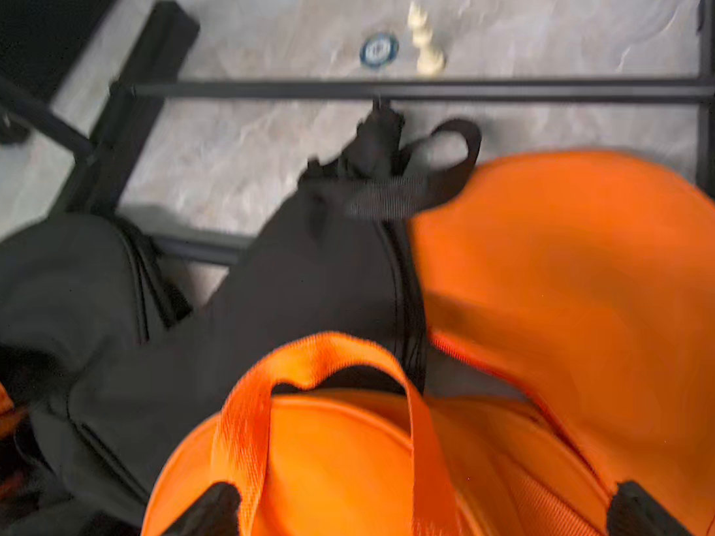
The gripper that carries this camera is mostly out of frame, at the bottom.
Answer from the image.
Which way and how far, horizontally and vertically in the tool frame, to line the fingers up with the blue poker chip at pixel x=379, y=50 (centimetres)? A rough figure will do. Left by 4 cm and up by 6 cm.
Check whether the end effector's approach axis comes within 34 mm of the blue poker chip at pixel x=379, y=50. No.
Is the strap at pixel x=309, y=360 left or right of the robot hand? Left.
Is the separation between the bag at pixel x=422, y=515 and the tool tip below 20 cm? Yes.
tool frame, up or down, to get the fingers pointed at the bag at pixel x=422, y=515 Down.
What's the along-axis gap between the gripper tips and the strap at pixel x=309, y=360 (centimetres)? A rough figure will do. 11 cm.
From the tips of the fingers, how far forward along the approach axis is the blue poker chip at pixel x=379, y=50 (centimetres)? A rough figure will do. 42 cm.
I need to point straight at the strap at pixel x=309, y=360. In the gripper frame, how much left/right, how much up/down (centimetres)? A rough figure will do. Left by 5 cm and down by 5 cm.
